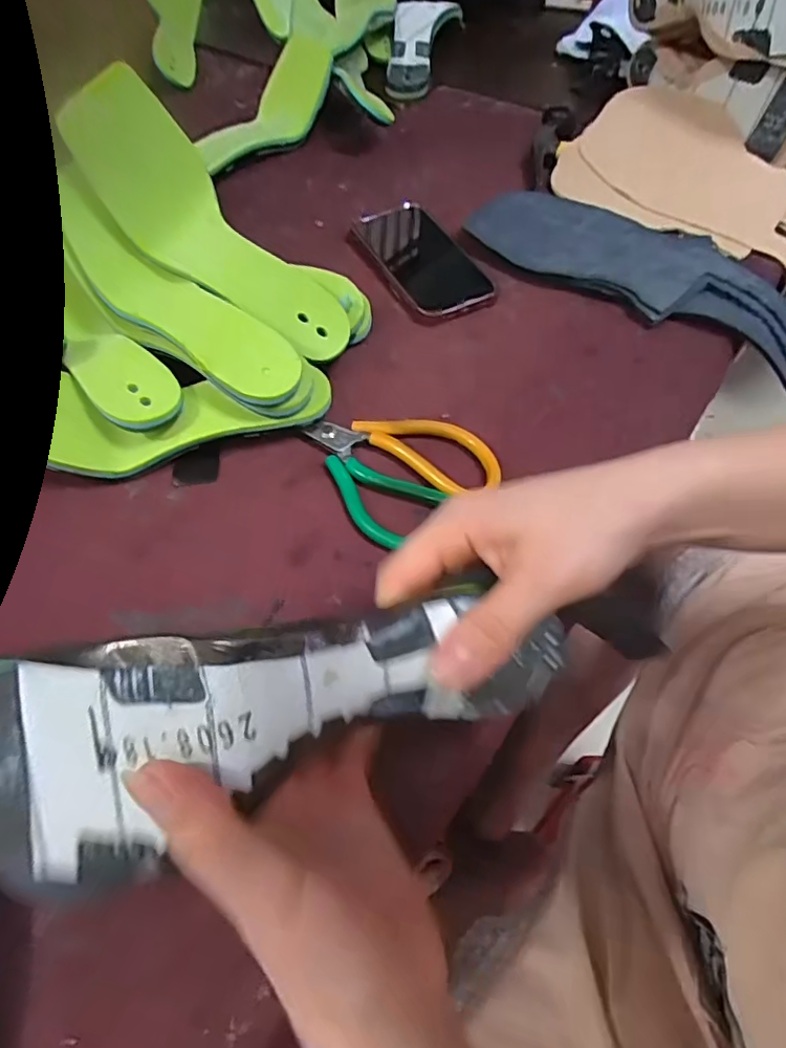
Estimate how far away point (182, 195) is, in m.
0.394
